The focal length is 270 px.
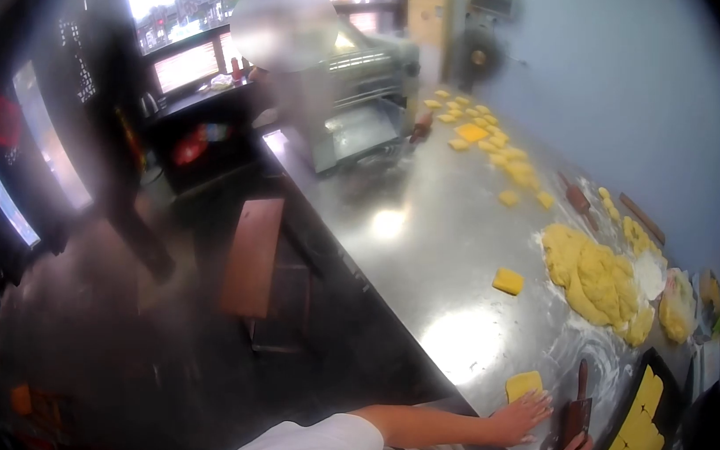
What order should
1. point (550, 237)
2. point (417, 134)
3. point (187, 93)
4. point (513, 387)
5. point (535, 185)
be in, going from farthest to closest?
point (187, 93) > point (417, 134) > point (535, 185) > point (550, 237) > point (513, 387)

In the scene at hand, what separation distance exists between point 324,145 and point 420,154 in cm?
38.6

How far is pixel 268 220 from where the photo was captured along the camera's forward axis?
103.8 cm

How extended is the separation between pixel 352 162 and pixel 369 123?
7.74 inches

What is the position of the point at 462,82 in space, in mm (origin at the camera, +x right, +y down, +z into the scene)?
(856, -1155, 1886)

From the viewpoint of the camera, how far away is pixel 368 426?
28.4 cm

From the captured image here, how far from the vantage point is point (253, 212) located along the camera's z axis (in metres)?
1.068

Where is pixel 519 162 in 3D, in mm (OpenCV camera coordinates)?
(674, -251, 980)

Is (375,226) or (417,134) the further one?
(417,134)

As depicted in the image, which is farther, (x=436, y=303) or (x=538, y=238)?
(x=538, y=238)

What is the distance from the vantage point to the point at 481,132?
1.127 metres

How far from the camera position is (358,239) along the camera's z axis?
2.516 feet

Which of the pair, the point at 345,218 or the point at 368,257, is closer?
the point at 368,257

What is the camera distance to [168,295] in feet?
5.146

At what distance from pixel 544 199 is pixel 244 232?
3.809 ft

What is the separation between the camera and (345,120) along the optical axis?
97.2 cm

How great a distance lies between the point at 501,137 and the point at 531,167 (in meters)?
0.241

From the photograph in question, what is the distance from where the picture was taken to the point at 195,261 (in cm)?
167.4

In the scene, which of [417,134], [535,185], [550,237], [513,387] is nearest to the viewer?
[513,387]

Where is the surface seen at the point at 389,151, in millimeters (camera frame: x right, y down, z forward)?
(113, -282, 1011)

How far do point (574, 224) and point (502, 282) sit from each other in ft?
1.621

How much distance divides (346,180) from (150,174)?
2200mm

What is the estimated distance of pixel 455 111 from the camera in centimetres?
124.9
